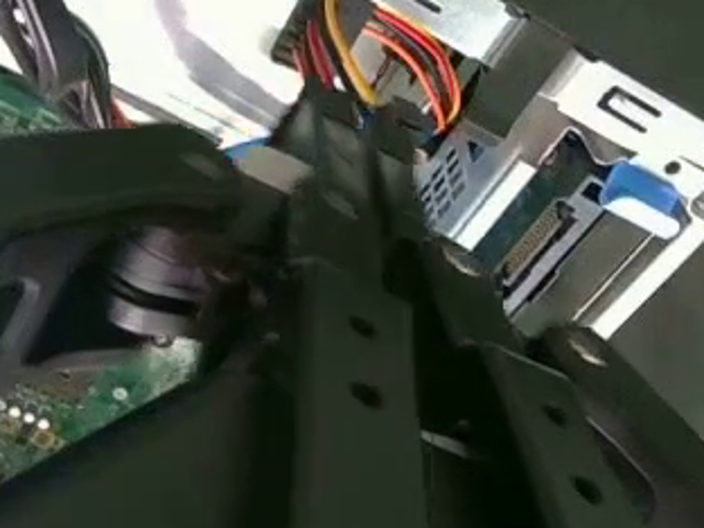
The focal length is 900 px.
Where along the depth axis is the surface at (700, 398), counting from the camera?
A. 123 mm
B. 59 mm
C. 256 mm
C.
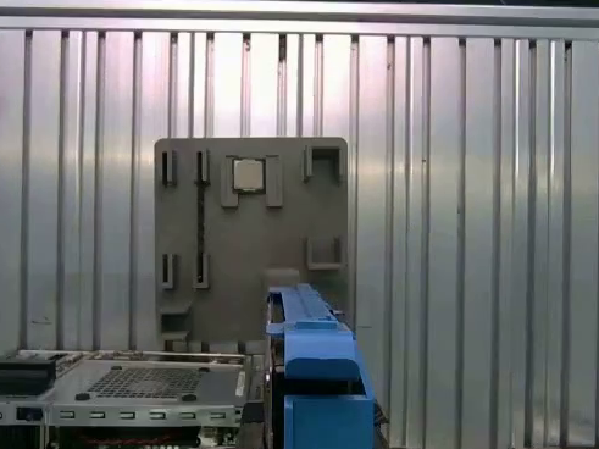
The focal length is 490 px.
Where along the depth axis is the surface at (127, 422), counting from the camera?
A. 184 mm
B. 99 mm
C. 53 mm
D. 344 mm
D.
